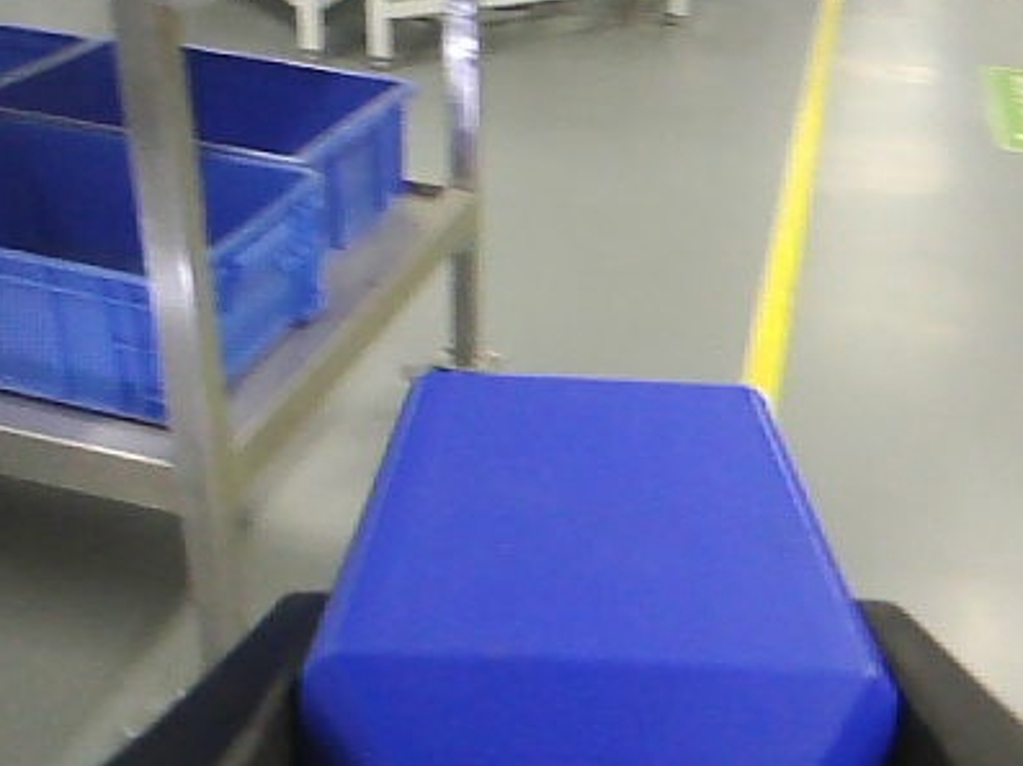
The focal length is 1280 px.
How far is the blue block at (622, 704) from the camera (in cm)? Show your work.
True size ≈ 4.5 cm
Opposite edges: (302, 704), (895, 704)
Size in pixels = 895 - 302 = 593 px
Distance from the camera = focal length * true size / size in pixels = 1280 * 4.5 / 593 = 9.7 cm
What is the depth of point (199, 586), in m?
1.23
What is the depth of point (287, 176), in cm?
139.4
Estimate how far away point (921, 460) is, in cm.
200.7
